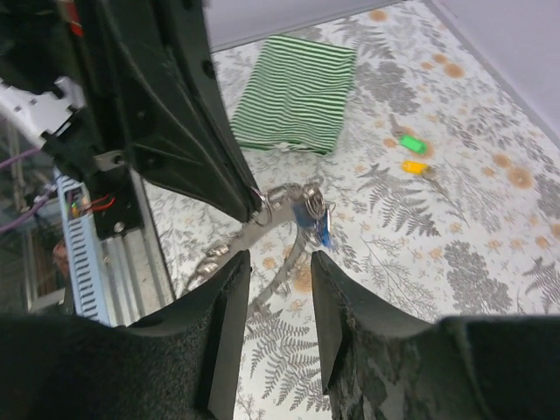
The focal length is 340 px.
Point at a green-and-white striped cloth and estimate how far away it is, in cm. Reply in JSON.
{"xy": [290, 109], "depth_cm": 62.0}
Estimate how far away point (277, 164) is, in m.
0.58
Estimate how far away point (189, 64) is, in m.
0.17
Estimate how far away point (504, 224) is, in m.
0.54
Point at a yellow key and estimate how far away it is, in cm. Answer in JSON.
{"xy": [416, 168], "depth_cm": 58.2}
